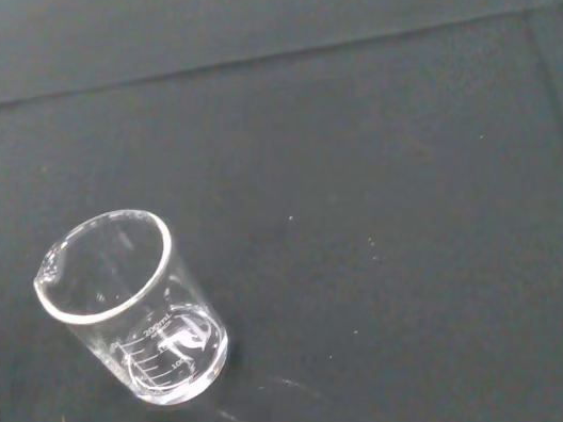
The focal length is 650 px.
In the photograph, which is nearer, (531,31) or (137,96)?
(531,31)

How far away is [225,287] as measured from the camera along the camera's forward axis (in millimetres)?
417

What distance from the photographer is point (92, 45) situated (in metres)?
0.664

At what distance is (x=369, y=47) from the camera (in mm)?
547

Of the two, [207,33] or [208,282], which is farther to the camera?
[207,33]

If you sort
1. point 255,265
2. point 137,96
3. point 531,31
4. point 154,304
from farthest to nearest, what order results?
point 137,96 → point 531,31 → point 255,265 → point 154,304

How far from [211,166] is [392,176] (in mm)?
141

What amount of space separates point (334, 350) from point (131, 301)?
124 millimetres

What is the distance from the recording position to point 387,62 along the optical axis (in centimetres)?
52.8

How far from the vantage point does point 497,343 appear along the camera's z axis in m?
0.345

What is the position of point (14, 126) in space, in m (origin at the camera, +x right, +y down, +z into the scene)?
(-0.241, -0.077, 0.602)

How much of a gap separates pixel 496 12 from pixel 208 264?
0.316 m

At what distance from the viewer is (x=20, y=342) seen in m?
0.431

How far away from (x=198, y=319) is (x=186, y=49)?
0.339m

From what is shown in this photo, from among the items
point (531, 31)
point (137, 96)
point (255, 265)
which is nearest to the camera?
point (255, 265)

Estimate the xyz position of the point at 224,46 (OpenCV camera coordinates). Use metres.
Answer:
(-0.052, -0.152, 0.603)

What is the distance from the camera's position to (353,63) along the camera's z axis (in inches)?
21.18

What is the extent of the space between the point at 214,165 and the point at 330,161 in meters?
0.091

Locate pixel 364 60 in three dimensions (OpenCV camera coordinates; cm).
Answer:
(6.8, -12.4, 53.6)

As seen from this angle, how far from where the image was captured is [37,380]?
40.7 centimetres

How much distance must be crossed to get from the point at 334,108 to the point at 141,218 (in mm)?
221

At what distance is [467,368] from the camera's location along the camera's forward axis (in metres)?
0.340

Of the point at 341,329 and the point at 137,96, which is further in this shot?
the point at 137,96
